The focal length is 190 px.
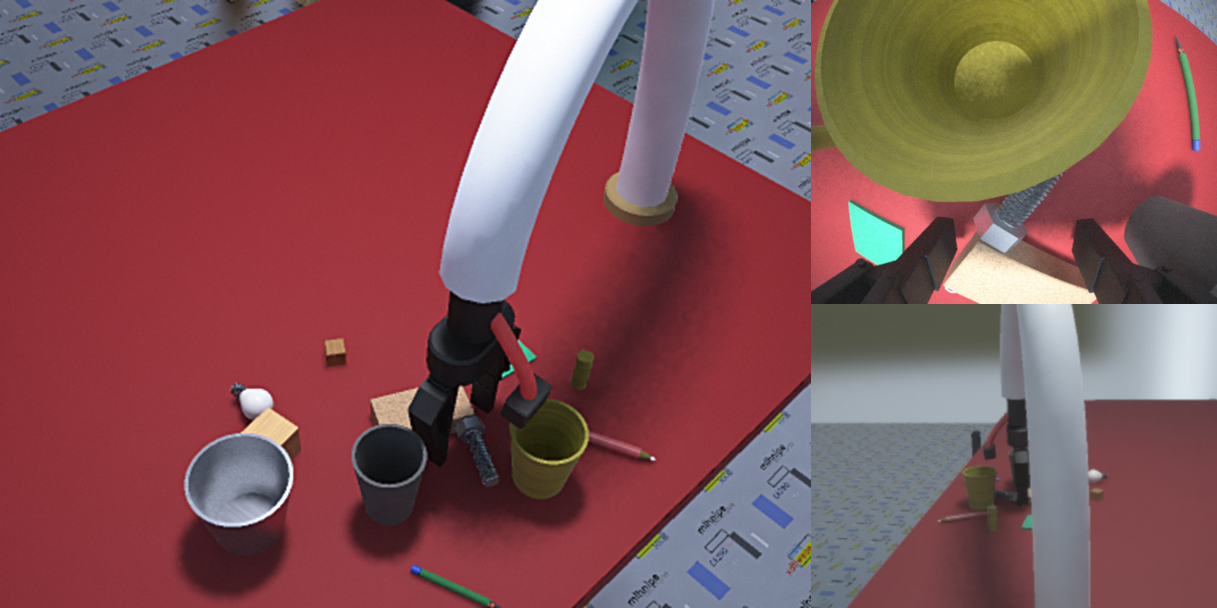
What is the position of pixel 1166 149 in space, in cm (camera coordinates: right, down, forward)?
(10.7, -0.1, 10.0)

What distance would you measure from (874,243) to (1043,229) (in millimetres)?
134

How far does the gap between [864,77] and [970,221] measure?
9.7cm

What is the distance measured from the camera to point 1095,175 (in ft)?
0.339

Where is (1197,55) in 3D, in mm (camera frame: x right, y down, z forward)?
(155, -82, 88)

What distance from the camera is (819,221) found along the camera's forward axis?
0.379 ft

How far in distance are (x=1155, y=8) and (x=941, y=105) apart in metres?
0.166

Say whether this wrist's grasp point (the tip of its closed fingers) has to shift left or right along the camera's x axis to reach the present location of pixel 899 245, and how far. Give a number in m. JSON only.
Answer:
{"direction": "left", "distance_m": 0.085}

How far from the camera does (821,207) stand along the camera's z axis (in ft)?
0.369

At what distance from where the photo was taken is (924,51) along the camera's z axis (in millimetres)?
62

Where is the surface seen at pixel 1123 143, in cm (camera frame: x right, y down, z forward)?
(6.7, -0.6, 10.0)

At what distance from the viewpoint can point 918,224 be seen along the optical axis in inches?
4.33

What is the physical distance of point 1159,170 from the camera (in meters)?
0.103

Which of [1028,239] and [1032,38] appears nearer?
[1032,38]

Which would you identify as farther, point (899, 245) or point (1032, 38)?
point (899, 245)

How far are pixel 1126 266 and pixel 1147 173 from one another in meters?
0.074

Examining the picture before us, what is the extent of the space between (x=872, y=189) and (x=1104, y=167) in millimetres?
157

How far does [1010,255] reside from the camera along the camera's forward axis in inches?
3.48

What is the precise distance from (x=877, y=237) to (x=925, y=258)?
8.9 centimetres

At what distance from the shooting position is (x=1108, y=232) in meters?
0.109

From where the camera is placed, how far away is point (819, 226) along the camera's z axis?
0.383 feet

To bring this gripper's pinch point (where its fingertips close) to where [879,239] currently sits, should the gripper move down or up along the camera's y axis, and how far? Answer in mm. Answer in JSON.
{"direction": "down", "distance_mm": 19}

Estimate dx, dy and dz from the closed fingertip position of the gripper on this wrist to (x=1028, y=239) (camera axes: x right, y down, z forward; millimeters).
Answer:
(8, 7, 11)

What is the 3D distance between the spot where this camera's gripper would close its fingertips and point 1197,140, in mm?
149
